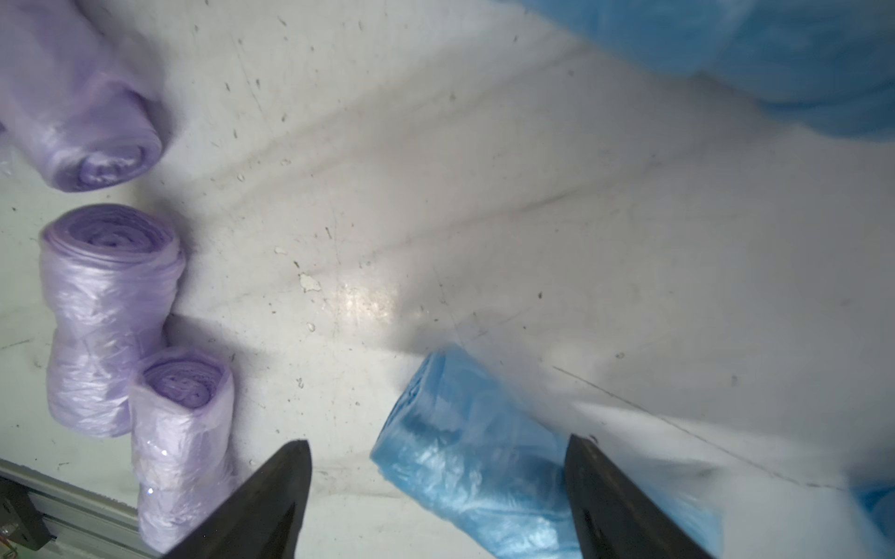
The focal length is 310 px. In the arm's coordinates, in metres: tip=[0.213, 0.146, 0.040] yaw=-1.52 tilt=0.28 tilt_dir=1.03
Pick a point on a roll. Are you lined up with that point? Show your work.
Roll: pixel (113, 262)
Spot straight below the gripper: (439, 458)
Offset right in the image ~ -0.111 m
Offset up in the image ~ 0.050 m
Image right, in the arm's axes = (cos(yaw), sin(yaw)) = (cos(-1.52), sin(-1.52)) = (0.051, -0.999)
Image up, in the arm's axes = (-sin(yaw), cos(yaw)) = (0.999, 0.051)
Move = offset right * image right + offset up * image up = -0.111 * (0.051, -0.999) + 0.050 * (0.999, 0.051) = (0.044, 0.113) m
New position = tip + move = (0.213, 0.146) + (0.044, 0.113) = (0.257, 0.259) m
Length of the move = sqrt(0.044**2 + 0.113**2) = 0.121 m
Lined up (within 0.02 m)? 0.121 >= 0.02, so no
